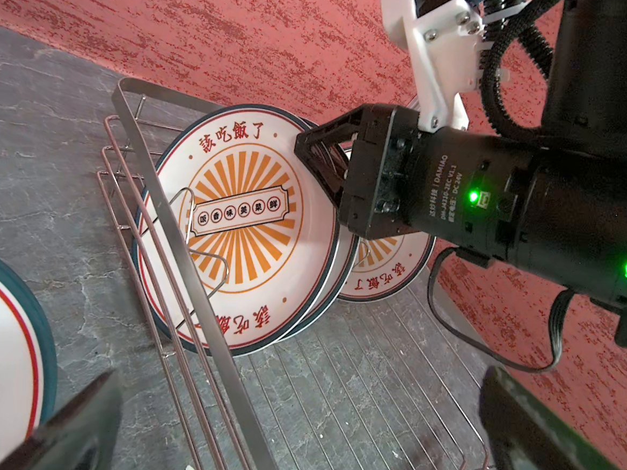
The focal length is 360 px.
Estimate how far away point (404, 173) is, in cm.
19.0
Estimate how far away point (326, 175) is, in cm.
24.2
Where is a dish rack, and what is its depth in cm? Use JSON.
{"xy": [335, 418], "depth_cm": 33.7}
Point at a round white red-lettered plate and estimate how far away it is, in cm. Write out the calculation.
Pixel: (263, 219)
Endpoints: (216, 111), (301, 319)
Size in pixels = √((301 − 216)² + (319 − 111)²) = 225 px
True size ≈ 17.4 cm
Depth = focal length × true size / size in pixels = 360 × 17.4 / 225 = 27.8 cm
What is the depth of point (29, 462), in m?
0.07
